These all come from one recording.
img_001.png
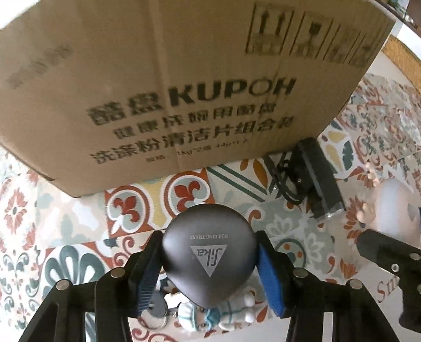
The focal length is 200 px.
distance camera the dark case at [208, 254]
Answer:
About 8.6cm from the camera.
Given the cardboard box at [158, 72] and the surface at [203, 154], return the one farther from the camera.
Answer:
The surface at [203, 154] is deeper.
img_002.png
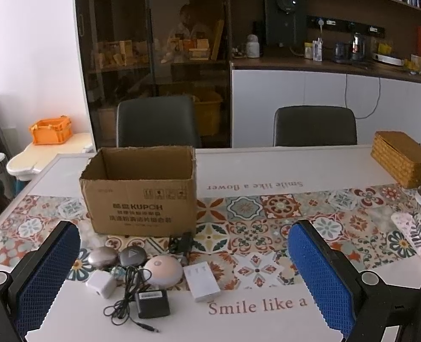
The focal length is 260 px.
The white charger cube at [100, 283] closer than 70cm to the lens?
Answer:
yes
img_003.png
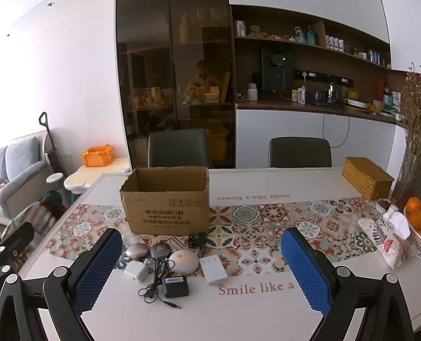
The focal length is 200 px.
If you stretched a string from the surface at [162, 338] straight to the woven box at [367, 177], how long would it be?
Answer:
My estimate is 87.3cm.
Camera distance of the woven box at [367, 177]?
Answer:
Around 63.7cm.
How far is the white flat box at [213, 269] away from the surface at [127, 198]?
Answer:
About 27.9cm.
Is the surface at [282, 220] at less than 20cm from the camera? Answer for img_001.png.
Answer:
yes
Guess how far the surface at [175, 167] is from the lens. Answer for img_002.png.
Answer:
62.0cm from the camera.
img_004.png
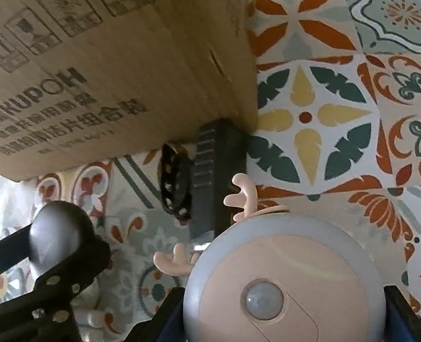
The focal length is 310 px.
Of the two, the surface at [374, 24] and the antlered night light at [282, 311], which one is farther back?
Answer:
That's the surface at [374, 24].
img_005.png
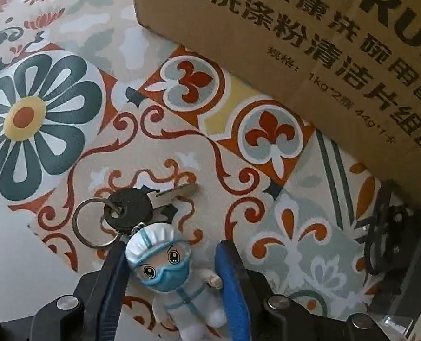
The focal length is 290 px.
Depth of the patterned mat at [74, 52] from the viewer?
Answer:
That's 15.2cm.
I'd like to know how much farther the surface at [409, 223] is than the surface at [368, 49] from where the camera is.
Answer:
by 3.9cm
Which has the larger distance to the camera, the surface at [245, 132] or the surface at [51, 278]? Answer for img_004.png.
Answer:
the surface at [245, 132]
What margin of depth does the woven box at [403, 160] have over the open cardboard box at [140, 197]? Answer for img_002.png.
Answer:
Around 17.9cm deeper.
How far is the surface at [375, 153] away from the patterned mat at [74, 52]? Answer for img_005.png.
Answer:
Roughly 18.2cm in a straight line.
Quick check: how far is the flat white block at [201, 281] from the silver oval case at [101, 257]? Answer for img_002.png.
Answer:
Looks like 19.9cm.
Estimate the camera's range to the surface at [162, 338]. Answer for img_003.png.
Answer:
27.0cm.
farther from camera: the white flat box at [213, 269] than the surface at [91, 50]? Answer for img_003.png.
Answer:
no
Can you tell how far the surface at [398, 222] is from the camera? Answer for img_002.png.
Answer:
The surface at [398, 222] sits about 50.7cm away.
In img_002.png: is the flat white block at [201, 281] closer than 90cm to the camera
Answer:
yes
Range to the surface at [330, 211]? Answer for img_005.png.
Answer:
That's 13.9cm.
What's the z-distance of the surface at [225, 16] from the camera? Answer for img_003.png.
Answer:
It's 110.7cm away.
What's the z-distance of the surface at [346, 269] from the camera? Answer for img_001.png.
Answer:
It's about 13.0cm away.
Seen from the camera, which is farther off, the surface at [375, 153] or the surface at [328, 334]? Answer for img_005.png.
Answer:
Looks like the surface at [375, 153].
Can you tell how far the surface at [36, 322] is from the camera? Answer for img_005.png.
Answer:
Roughly 5.9cm.
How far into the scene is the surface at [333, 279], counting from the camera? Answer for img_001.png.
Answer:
Somewhere near 12.7cm.
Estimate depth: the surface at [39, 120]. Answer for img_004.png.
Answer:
It's 16.3cm away.
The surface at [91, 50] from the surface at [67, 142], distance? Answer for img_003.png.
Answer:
Just about 104.5cm.
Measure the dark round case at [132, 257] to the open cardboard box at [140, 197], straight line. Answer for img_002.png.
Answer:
About 11.8cm.
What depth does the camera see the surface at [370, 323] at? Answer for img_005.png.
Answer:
Depth: 6.9cm.
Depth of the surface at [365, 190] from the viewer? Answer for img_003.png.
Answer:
Looks like 65.5cm.
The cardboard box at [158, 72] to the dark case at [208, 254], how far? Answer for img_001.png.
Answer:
That's roughly 8.2cm.
